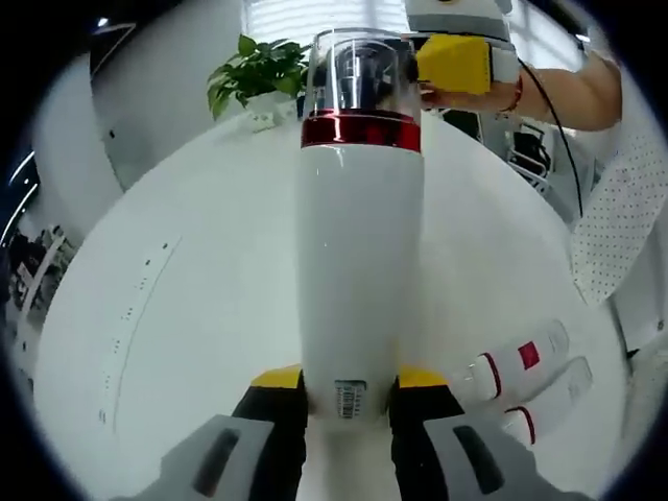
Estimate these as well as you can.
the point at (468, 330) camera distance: 132 mm
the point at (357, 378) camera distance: 77 mm
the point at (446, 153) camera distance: 353 mm
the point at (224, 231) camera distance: 220 mm
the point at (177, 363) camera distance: 120 mm
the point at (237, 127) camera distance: 686 mm
